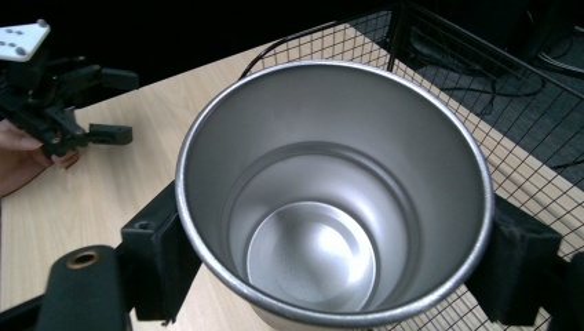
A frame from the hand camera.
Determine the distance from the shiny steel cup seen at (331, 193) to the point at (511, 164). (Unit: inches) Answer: 14
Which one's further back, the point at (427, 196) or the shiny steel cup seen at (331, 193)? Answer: shiny steel cup seen at (331, 193)
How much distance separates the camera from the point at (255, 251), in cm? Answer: 12
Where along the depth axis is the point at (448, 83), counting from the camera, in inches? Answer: 55
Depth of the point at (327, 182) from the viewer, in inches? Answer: 5
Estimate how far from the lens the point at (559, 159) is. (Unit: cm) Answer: 115
